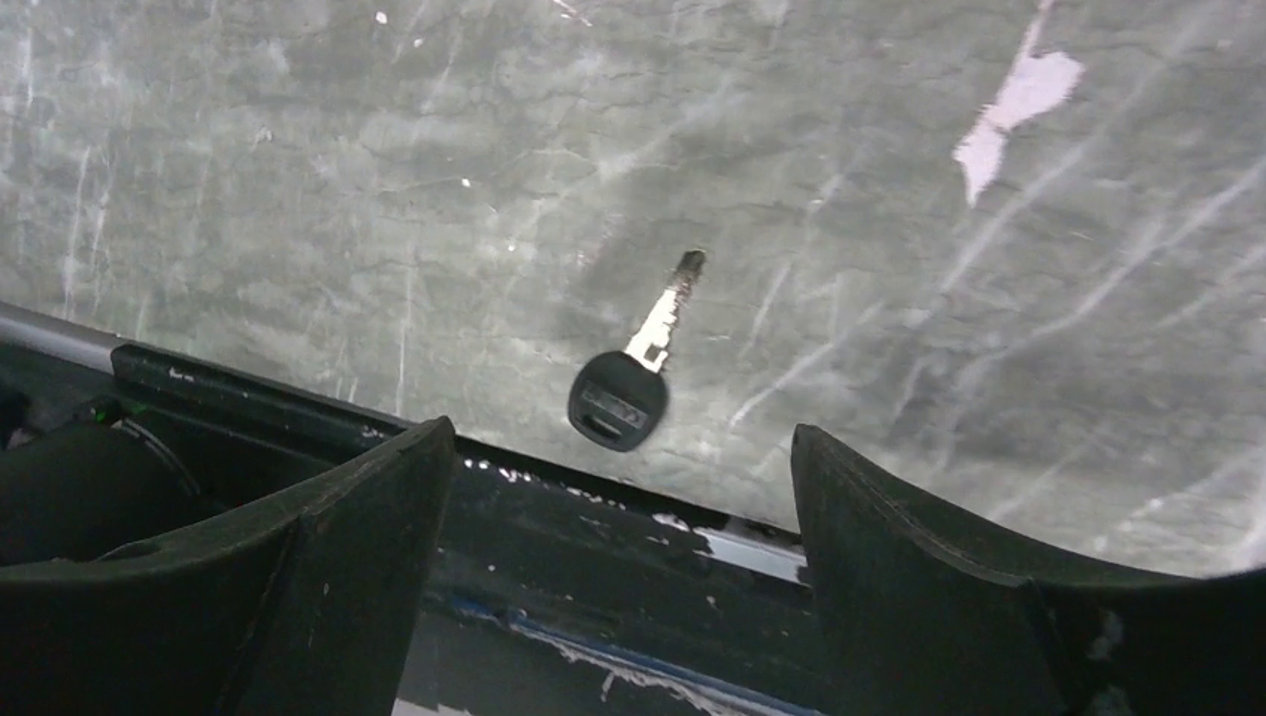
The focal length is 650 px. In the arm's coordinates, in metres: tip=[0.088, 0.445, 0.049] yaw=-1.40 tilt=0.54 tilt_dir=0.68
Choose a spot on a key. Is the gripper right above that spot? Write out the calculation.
Key: at (617, 402)
Going straight down, the gripper lands at: (660, 373)
Offset right in the image ≈ -0.012 m
Offset up in the image ≈ -0.008 m
Image right, in the arm's axes = (cos(yaw), sin(yaw)) = (cos(-1.40), sin(-1.40)) = (0.170, -0.985)
Image up, in the arm's axes = (-sin(yaw), cos(yaw)) = (0.985, 0.170)
Move = offset right × image right + offset up × image up = -0.012 × (0.170, -0.985) + (-0.008) × (0.985, 0.170) = (-0.010, 0.010) m
New position = tip + move = (0.088, 0.445) + (-0.010, 0.010) = (0.078, 0.455) m
Length of the move = √((-0.010)² + 0.010²) = 0.014 m
Lined up (within 0.02 m)? 0.014 < 0.02, so yes
